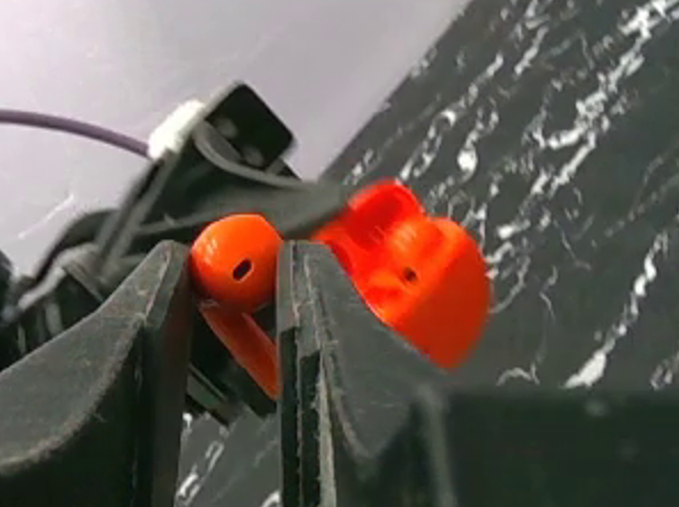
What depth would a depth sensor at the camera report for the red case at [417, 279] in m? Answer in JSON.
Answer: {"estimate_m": 0.25}
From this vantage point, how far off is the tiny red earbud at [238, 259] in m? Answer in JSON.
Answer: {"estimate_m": 0.14}
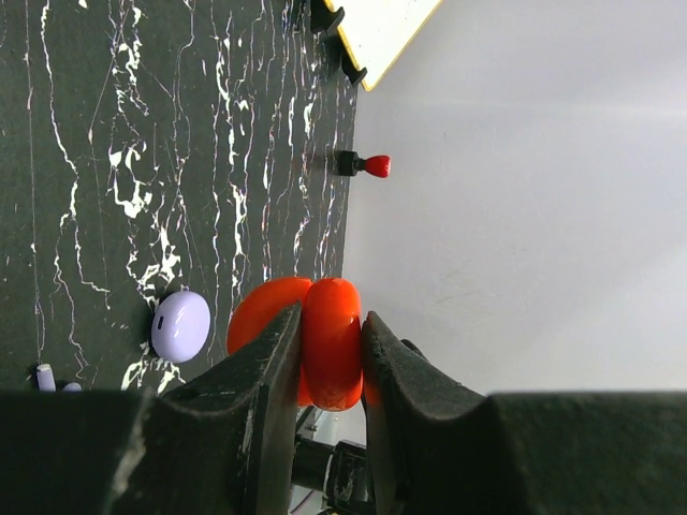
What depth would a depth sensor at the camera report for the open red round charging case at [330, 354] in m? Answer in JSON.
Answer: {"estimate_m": 0.13}
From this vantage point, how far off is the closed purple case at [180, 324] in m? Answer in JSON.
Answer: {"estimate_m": 0.28}
